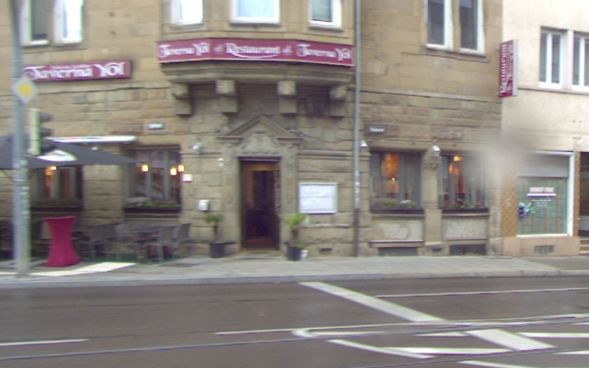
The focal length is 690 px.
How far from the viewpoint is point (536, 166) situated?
66.4 feet

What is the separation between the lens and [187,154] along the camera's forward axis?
59.6 feet

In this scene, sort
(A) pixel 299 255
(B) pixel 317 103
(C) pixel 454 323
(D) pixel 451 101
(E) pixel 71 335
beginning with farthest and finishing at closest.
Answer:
(D) pixel 451 101 > (B) pixel 317 103 > (A) pixel 299 255 > (C) pixel 454 323 > (E) pixel 71 335

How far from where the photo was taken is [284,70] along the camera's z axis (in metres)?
16.8

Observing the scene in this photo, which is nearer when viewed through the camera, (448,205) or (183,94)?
(183,94)

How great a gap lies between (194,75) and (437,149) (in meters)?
7.02

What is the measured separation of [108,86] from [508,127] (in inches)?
440

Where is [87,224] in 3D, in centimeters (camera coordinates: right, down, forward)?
(-491, 97, 1732)

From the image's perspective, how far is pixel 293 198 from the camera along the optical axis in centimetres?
1763

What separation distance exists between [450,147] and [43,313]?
513 inches

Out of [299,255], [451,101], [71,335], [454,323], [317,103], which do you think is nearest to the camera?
[71,335]

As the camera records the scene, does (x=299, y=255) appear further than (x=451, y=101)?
No

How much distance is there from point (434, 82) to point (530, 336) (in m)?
12.2

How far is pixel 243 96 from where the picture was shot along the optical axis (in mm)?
17752

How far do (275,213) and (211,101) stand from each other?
317 centimetres

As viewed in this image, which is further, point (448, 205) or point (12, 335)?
point (448, 205)

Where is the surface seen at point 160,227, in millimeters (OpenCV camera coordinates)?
(-3093, 985, 16728)

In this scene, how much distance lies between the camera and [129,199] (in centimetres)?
1885

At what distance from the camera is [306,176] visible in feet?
58.4

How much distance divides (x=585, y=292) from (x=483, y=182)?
7.95 meters

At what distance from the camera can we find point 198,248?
57.8 feet

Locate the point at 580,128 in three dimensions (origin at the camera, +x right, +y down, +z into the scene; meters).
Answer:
(8.90, -1.68, 20.67)

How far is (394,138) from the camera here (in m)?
18.6
